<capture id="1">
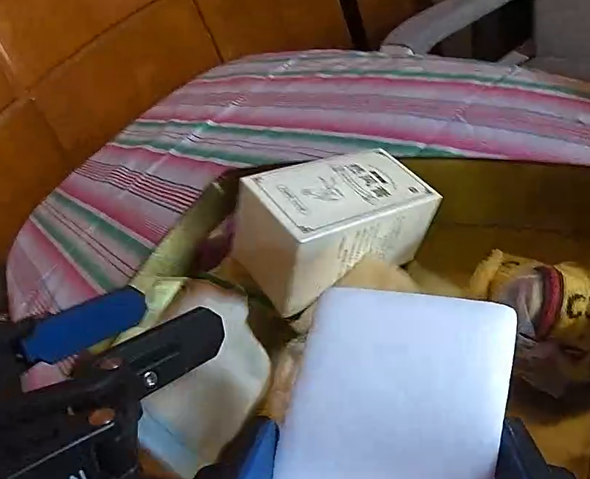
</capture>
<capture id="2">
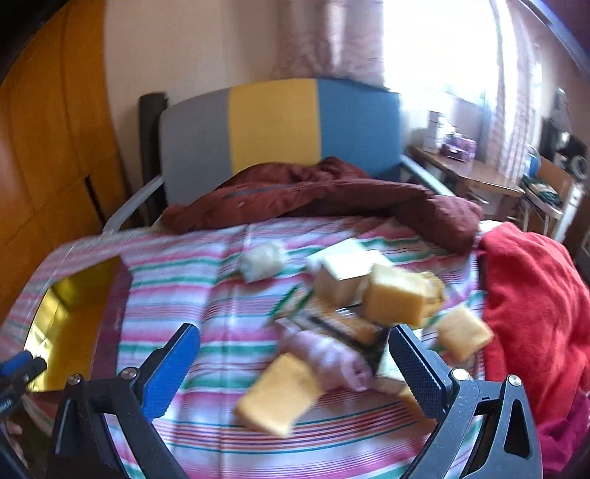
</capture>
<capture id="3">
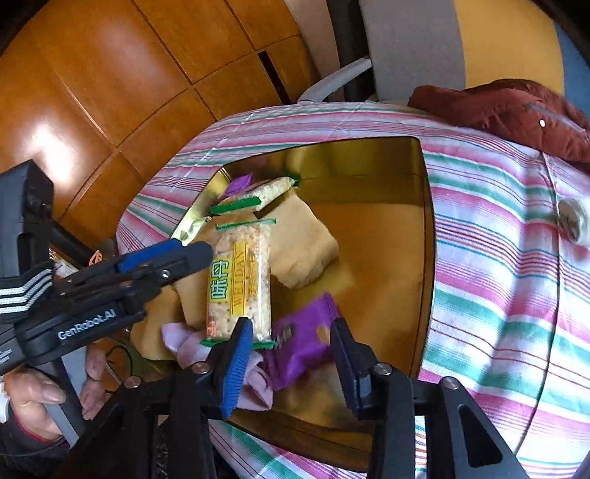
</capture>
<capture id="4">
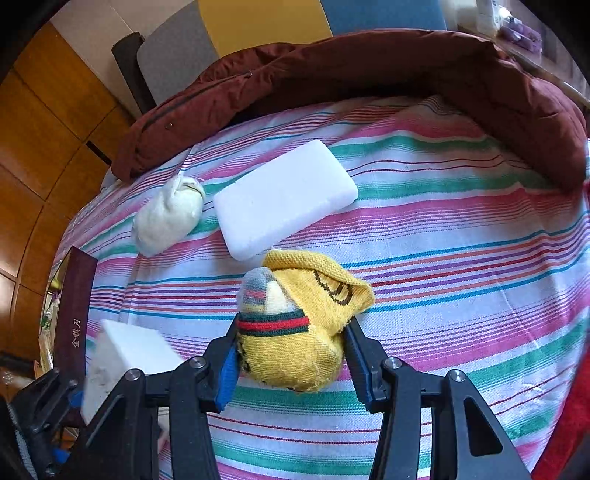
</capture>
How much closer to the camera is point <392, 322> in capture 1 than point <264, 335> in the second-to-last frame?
3.7 cm.

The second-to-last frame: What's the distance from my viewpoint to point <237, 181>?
30.8 cm.

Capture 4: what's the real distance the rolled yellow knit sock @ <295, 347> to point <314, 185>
10.4 cm.

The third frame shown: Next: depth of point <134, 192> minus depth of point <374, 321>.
54.4 cm.

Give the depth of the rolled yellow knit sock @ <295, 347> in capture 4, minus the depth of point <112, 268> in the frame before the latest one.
-6.2 cm.

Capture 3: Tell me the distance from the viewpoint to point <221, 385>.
6.7 cm.

